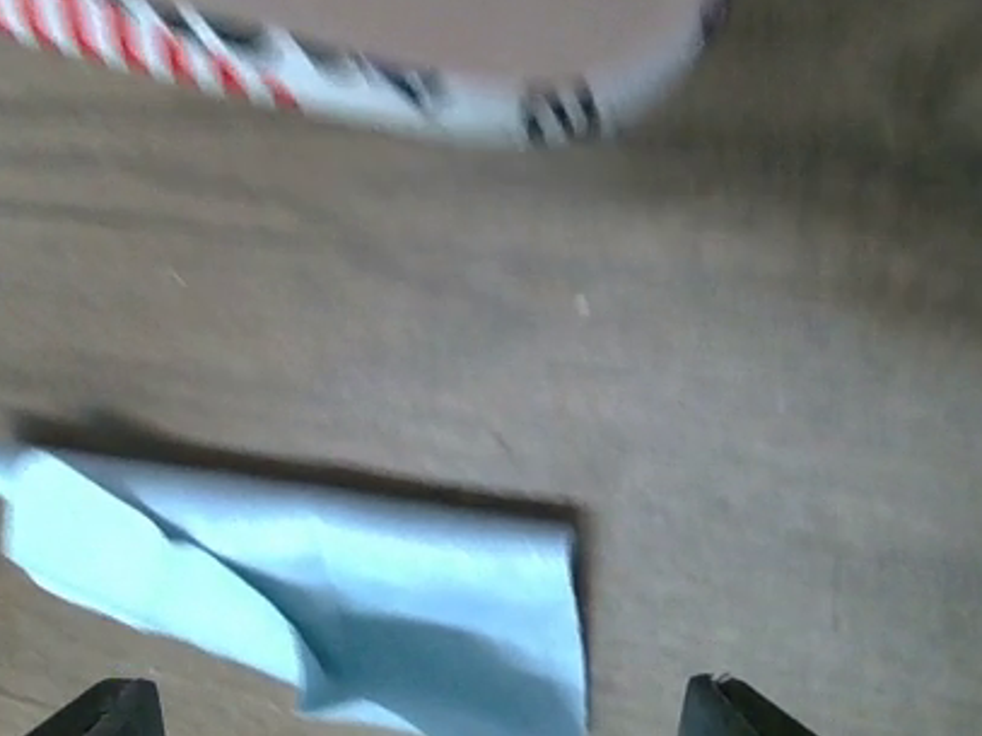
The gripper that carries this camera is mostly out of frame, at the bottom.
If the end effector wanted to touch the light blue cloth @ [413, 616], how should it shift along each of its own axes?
Left: 0.1 cm, down: 5.0 cm, forward: 8.1 cm.
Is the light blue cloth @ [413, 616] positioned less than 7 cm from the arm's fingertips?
No.
